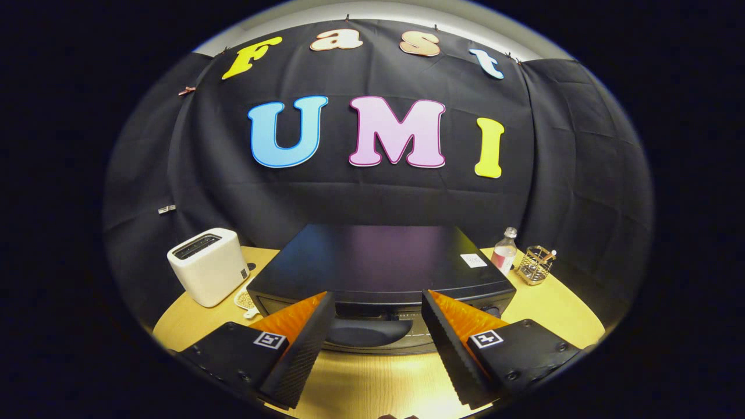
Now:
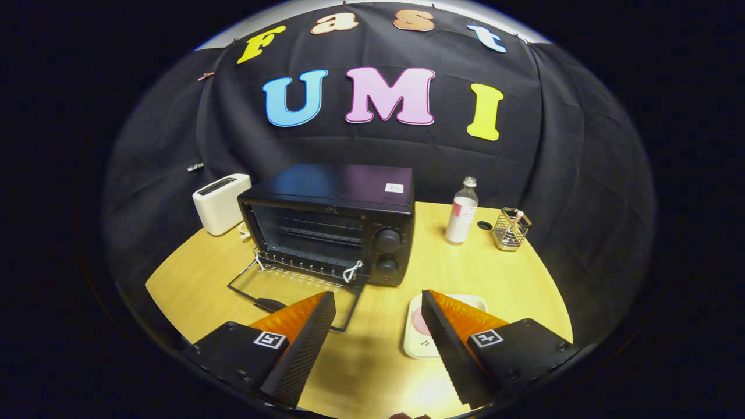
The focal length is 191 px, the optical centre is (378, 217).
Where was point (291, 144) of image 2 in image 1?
[282, 190]
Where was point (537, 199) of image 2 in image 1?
[535, 228]
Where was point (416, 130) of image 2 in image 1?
[426, 174]
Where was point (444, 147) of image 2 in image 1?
[454, 191]
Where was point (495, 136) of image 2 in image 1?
[498, 173]
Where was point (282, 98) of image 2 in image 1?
[272, 130]
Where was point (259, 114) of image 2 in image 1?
[243, 148]
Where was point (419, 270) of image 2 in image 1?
hidden
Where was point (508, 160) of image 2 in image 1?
[508, 195]
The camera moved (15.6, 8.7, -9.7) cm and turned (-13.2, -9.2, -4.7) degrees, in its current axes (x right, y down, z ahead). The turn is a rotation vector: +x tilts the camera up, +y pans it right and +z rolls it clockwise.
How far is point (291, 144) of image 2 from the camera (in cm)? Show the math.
Same point in image 1: (282, 190)
Lens distortion: too large to triangulate
Depth ≈ 74.1 cm
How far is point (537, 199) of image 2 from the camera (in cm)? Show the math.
Same point in image 1: (535, 228)
Lens distortion: too large to triangulate
Depth ≈ 73.5 cm
